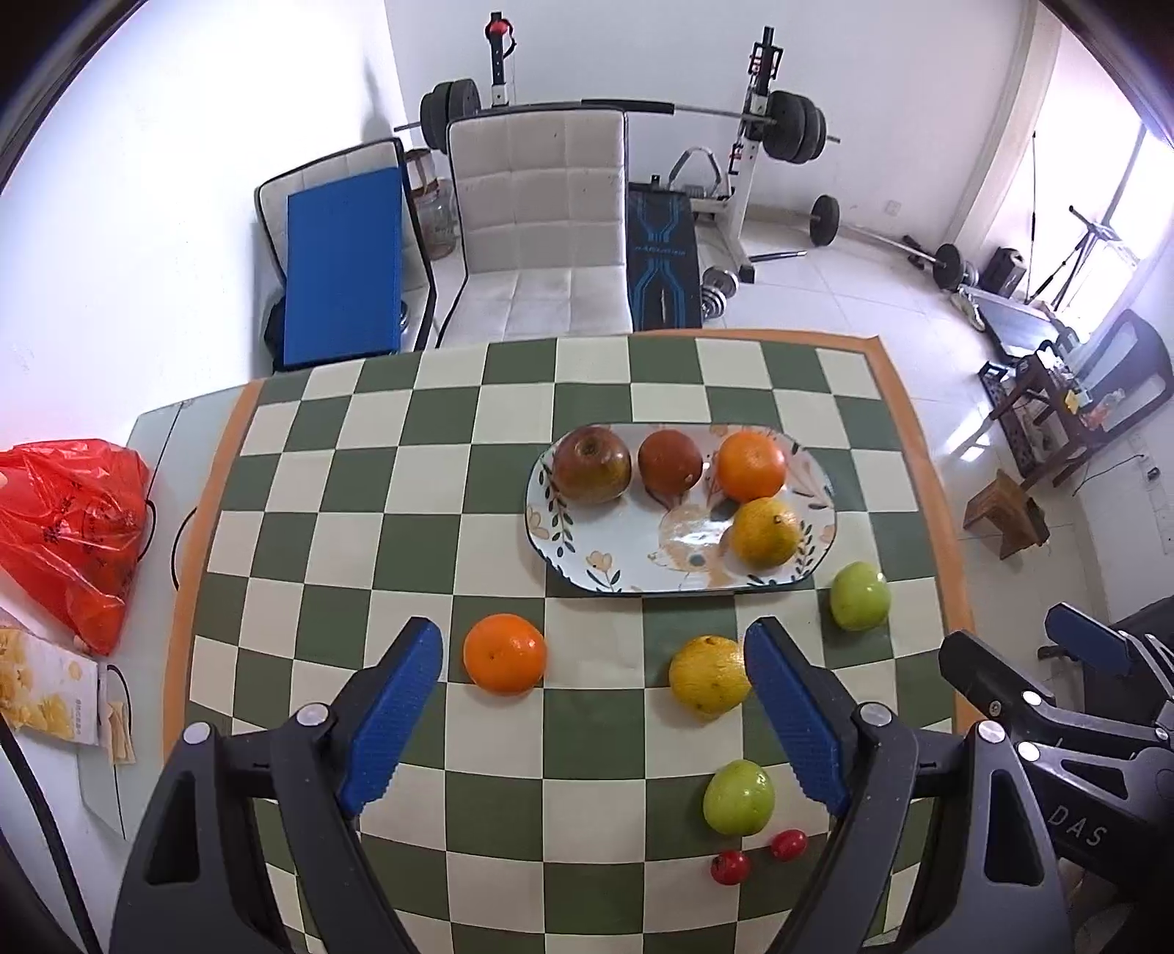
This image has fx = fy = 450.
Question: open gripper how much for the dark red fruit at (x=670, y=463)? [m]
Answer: 0.053 meters.

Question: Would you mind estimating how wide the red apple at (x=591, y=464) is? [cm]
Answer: 6.5 centimeters.

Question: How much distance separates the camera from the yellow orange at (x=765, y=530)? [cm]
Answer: 32.2 centimeters.

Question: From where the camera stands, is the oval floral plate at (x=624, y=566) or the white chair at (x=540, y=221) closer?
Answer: The oval floral plate.

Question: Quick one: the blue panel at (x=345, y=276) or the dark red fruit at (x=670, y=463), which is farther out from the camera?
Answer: The blue panel.

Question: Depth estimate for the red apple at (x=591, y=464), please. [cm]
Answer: 34.3 centimeters.

